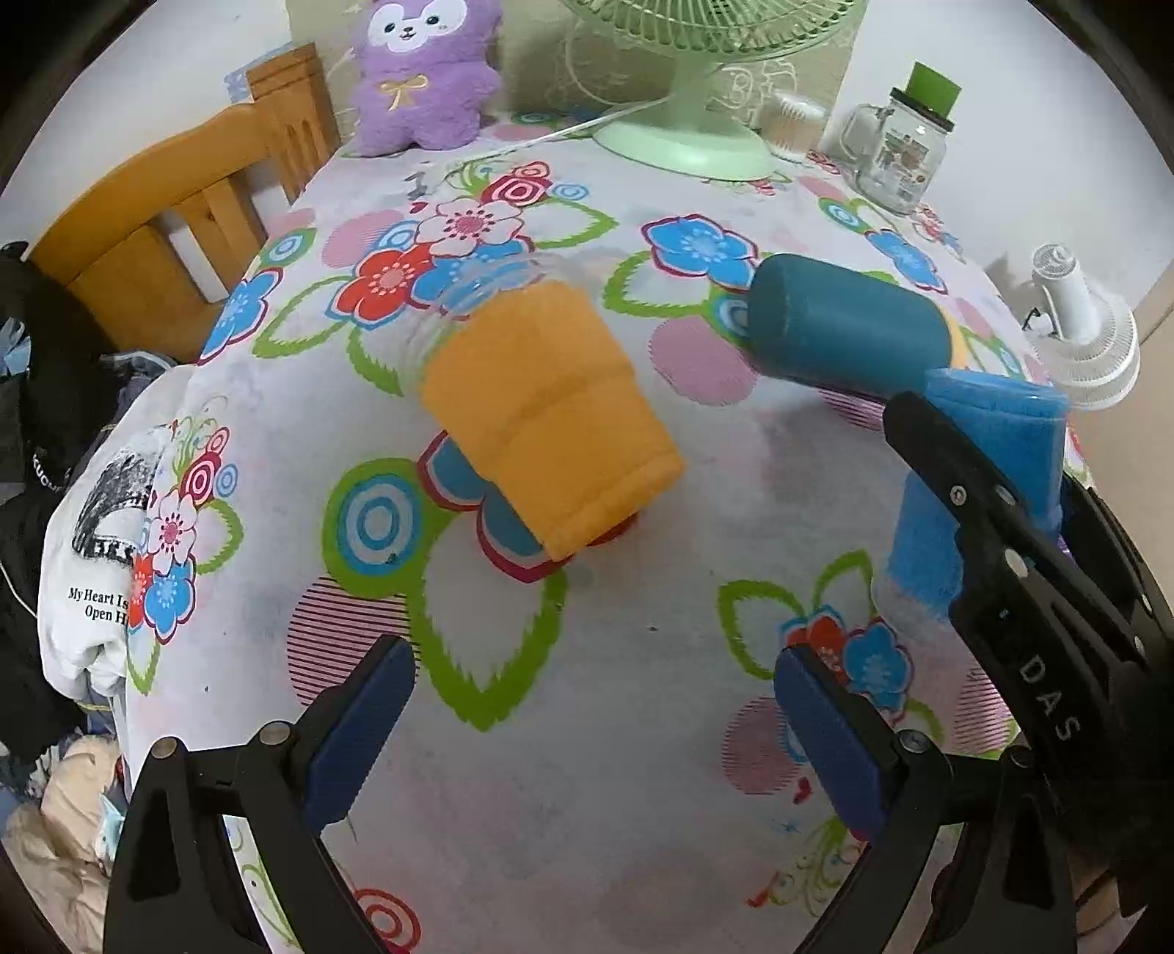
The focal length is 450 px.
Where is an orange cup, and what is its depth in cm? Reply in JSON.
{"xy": [551, 434], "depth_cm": 12.2}
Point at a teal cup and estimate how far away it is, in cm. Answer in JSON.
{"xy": [844, 338], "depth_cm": 16.5}
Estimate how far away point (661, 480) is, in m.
0.13
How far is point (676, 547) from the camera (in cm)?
16.8
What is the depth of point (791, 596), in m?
0.16
